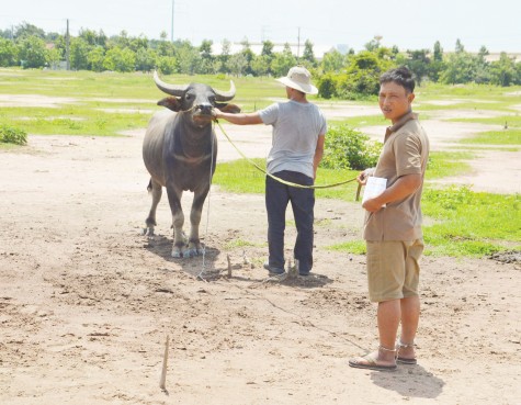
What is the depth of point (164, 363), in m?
5.191
